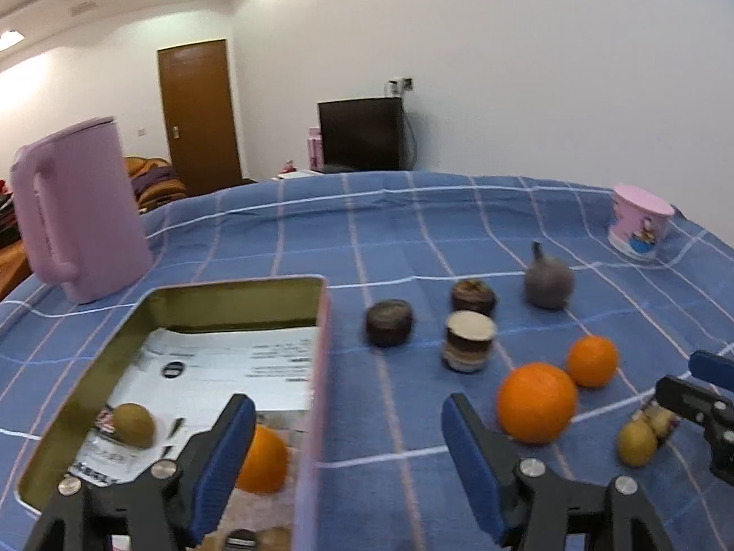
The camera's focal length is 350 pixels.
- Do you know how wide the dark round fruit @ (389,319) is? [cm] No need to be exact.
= 3
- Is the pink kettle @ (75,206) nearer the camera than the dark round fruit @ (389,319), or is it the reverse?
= dark round fruit
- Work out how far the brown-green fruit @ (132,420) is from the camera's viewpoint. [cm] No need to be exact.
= 16
